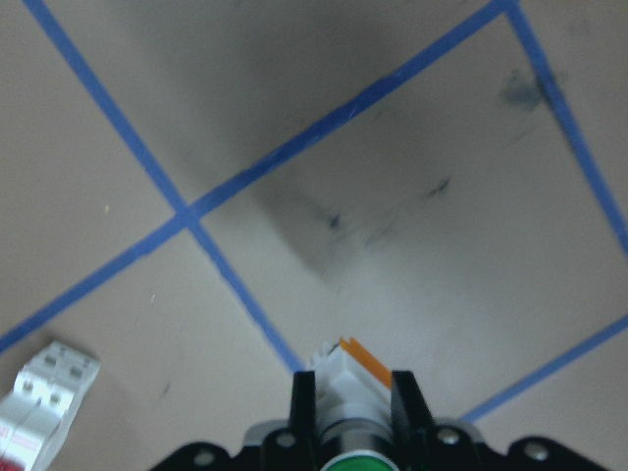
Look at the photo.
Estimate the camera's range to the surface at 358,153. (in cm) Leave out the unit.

29.6

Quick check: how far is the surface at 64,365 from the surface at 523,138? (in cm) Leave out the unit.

33.6

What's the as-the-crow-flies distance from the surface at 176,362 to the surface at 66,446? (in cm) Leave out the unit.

10.8

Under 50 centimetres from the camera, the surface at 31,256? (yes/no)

Yes

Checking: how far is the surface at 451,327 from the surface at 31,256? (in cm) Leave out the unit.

29.2

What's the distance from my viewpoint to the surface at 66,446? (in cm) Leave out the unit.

33.2

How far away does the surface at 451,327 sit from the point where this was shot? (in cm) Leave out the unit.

32.5

